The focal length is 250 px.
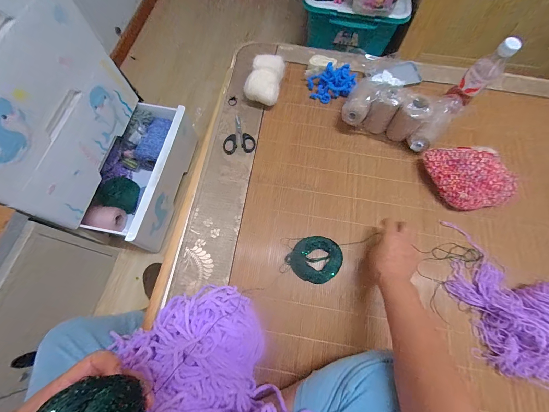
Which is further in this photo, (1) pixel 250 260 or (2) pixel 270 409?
(1) pixel 250 260

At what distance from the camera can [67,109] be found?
2.444 feet

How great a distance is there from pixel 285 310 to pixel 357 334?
0.145m

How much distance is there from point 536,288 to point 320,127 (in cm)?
53.5

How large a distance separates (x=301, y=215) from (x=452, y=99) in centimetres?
39.9

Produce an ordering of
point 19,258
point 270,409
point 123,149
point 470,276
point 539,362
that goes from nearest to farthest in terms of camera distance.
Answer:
point 270,409 → point 539,362 → point 470,276 → point 19,258 → point 123,149

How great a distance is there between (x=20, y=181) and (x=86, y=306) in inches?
18.43

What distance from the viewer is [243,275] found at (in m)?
0.508

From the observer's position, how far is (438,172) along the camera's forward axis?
1.776 feet

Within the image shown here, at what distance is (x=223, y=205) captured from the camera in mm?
563

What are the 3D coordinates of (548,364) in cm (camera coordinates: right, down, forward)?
(44.1, 25.4, 39.8)

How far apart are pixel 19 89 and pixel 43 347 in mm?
616

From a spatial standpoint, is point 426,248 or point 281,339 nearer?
point 281,339

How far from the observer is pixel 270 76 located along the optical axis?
0.615 m

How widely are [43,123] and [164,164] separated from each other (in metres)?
0.338

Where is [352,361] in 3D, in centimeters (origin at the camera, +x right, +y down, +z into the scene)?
(11.6, 23.2, 37.0)

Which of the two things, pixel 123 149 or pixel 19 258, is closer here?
pixel 19 258

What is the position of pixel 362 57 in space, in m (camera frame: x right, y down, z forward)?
(0.251, -0.426, 0.708)

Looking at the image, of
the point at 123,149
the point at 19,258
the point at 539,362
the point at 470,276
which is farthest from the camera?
the point at 123,149

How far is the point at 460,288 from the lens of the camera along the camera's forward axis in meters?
0.489

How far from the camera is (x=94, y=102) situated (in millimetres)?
824

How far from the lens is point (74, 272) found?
0.830 meters

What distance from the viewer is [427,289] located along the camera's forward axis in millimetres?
499
